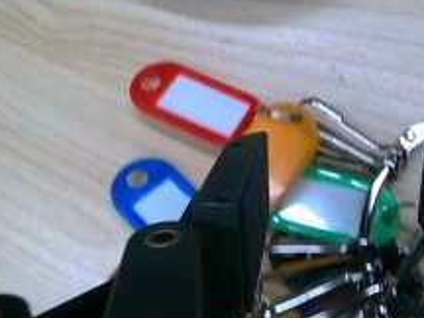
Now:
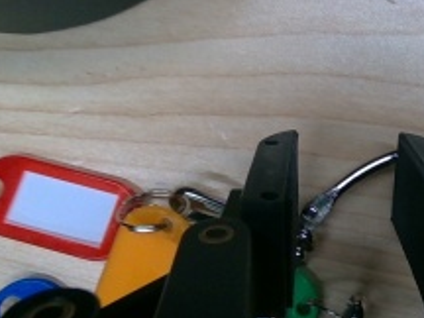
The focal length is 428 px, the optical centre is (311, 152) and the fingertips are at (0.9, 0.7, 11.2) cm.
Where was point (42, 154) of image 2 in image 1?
[193, 65]
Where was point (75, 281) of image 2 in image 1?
[188, 171]
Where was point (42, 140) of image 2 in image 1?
[195, 56]
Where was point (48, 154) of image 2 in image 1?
[197, 66]
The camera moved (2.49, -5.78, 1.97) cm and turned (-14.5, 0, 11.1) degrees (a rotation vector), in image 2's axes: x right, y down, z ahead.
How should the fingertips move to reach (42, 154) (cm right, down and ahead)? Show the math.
Same point in image 1: (193, 65)
Lens distortion: small
Corrected for the turn = (193, 65) rotated by (14.5, 0, -11.1) degrees = (157, -28)
Parallax in y = -28 - 154 = -182 px
Pixels from centre = -28 - 152 = -180 px
Depth = (focal length * move down - pixels from centre * move ahead) / parallax = (428 * (-5.78) - (-180) * 1.97) / (-182) = (-2473.84 - (-354.6)) / (-182) = -2119.24 / (-182) = 11.6 cm
Right of the camera = (x - centre x) * depth / focal length = (42 - 311) * 11.6 / 428 = -7.3 cm
Down from the camera = (y - centre y) * depth / focal length = (154 - 152) * 11.6 / 428 = 0.1 cm
Offset = (right, down, depth) - fingertips = (-7.3, 0.1, 11.6) - (0.9, 0.7, 11.2) = (-8.2, -0.6, 0.4) cm
Between the fingers? no
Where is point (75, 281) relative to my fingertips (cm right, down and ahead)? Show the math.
Same point in image 1: (188, 171)
Lens distortion: small
Corrected for the turn = (188, 171) rotated by (14.5, 0, -11.1) degrees = (182, 86)
Parallax in y = 86 - 281 = -195 px
Pixels from centre = 86 - 152 = -66 px
Depth = (focal length * move down - pixels from centre * move ahead) / parallax = (428 * (-5.78) - (-66) * 1.97) / (-195) = (-2473.84 - (-130.02)) / (-195) = -2343.82 / (-195) = 12.0 cm
Right of the camera = (x - centre x) * depth / focal length = (75 - 311) * 12.0 / 428 = -6.6 cm
Down from the camera = (y - centre y) * depth / focal length = (281 - 152) * 12.0 / 428 = 3.6 cm
Offset = (right, down, depth) - fingertips = (-6.6, 3.6, 12.0) - (0.9, 0.7, 11.2) = (-7.5, 2.9, 0.8) cm
Between the fingers? no
